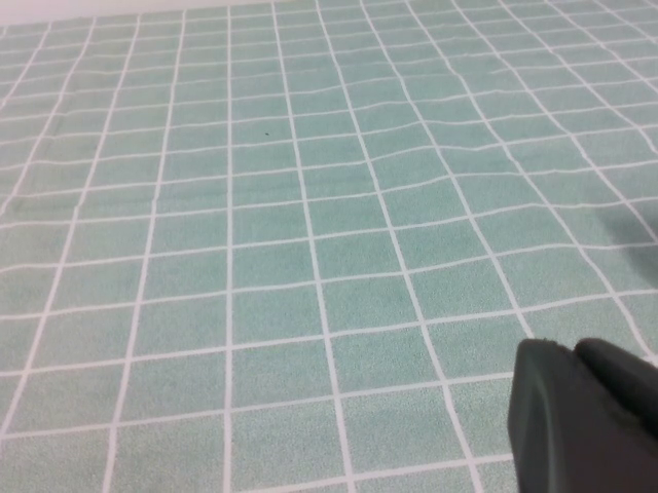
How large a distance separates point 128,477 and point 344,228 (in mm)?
182

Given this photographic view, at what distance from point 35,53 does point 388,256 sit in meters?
0.485

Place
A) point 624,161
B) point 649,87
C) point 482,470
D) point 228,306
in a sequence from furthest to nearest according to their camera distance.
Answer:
point 649,87 > point 624,161 > point 228,306 > point 482,470

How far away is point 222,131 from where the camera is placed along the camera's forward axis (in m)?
0.476

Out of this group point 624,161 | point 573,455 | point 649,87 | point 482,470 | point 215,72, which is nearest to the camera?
point 573,455

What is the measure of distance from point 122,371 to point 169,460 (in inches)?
2.32

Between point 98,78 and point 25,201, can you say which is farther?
point 98,78

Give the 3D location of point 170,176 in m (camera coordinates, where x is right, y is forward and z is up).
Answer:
(-0.108, 0.432, 0.055)

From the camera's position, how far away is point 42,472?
10.06 inches

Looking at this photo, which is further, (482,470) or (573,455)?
(482,470)

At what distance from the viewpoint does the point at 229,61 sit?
583 millimetres

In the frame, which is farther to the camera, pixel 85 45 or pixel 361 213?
pixel 85 45

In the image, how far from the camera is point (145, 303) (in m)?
0.331

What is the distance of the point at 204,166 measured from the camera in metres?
0.438

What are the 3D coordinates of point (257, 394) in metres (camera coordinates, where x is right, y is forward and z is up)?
(-0.030, 0.277, -0.063)

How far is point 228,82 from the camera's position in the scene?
0.546m

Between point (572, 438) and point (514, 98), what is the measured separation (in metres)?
0.445

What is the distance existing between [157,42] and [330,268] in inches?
15.96

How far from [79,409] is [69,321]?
0.201ft

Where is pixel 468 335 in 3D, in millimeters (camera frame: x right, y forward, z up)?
(68, 295, -38)

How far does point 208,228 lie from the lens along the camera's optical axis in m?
0.380

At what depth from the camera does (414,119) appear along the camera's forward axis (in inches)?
18.41

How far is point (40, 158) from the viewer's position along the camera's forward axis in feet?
1.522
